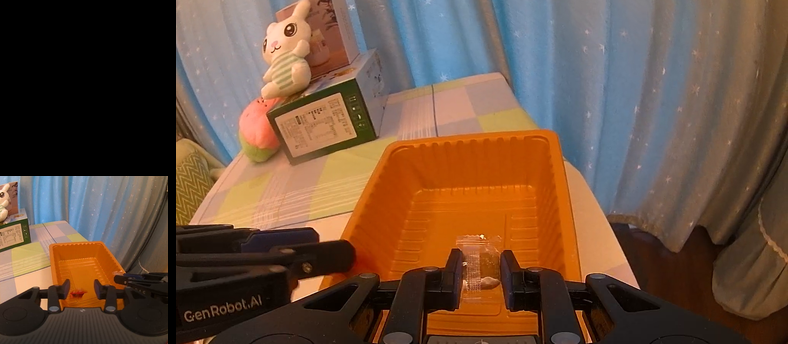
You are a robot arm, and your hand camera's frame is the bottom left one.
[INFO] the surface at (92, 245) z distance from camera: 38.1 cm.
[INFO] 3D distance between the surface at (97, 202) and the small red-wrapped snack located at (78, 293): 68.4 cm.
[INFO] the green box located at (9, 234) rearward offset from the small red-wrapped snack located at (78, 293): 5.3 cm.
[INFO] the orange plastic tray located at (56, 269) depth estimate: 26.4 cm.
